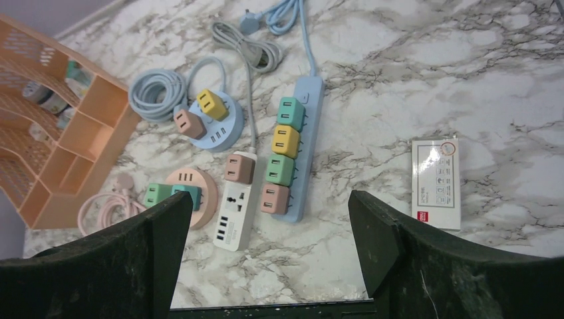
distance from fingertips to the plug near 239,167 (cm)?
27.7 cm
